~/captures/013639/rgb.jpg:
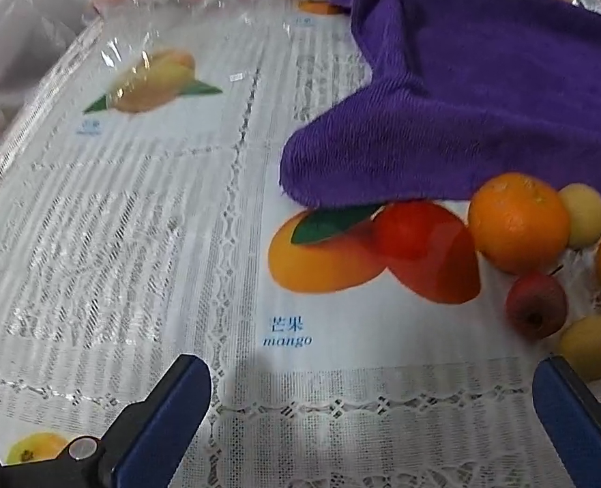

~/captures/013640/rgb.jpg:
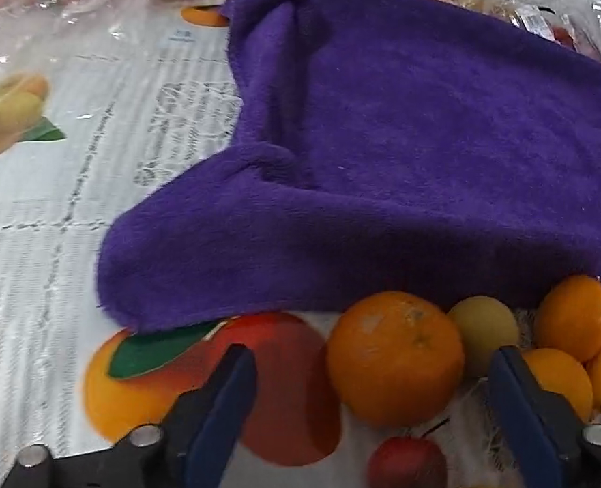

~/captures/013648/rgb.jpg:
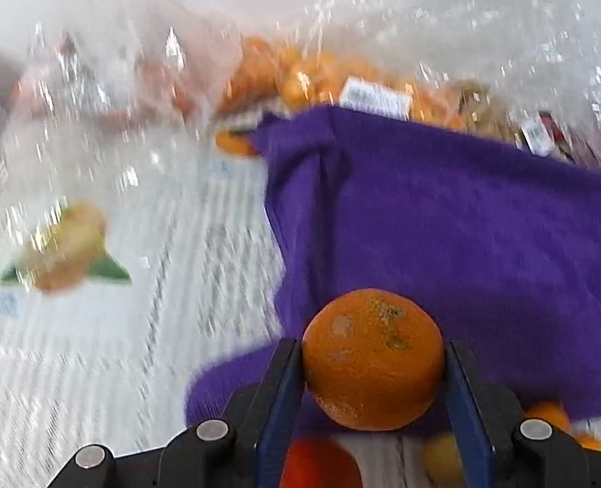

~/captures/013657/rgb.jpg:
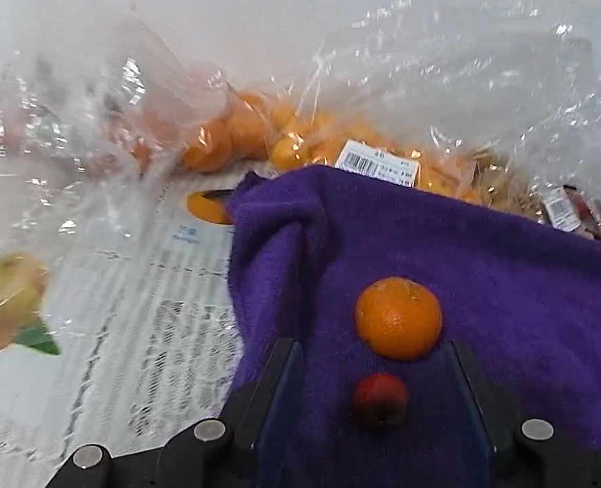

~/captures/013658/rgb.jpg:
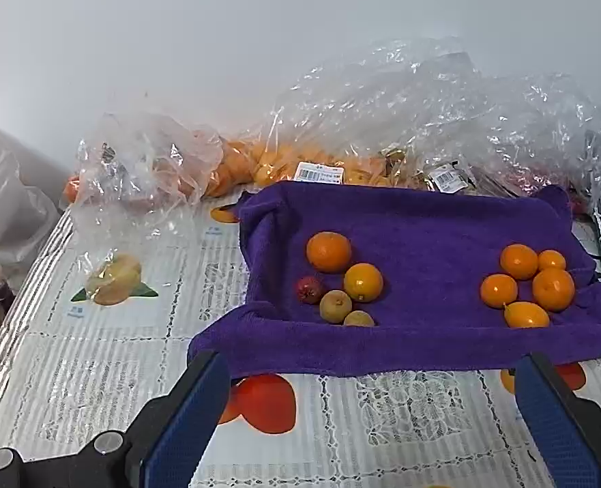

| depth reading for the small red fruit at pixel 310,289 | 35.1 centimeters. |
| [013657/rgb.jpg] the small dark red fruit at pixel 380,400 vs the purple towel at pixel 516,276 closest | The small dark red fruit. |
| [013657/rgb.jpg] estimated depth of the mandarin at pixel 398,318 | 18.2 centimeters. |
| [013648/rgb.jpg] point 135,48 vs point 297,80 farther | Point 297,80. |
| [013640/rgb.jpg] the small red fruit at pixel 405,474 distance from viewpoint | 9.8 centimeters. |
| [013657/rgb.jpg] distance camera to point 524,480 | 6.3 centimeters. |
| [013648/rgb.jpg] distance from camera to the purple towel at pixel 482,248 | 27.0 centimeters. |
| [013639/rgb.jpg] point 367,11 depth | 23.6 centimeters. |
